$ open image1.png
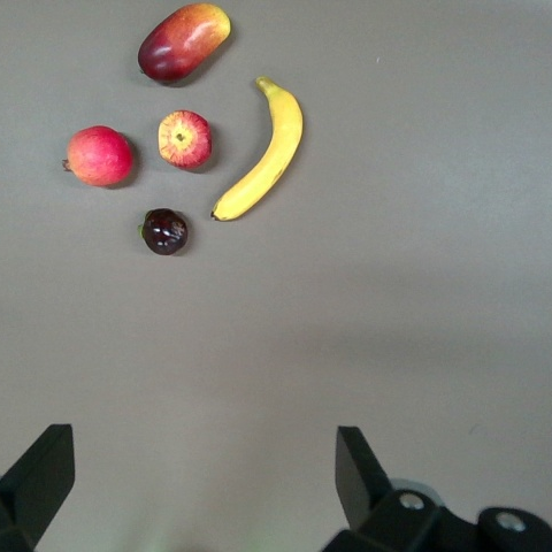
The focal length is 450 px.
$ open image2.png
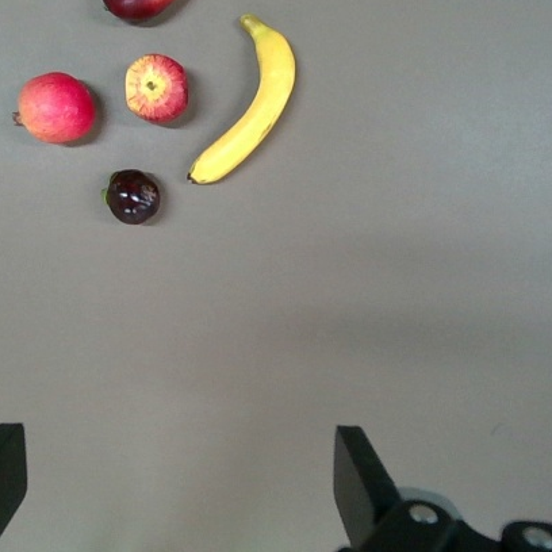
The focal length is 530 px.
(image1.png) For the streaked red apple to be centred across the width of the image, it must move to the right.
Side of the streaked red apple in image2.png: left.
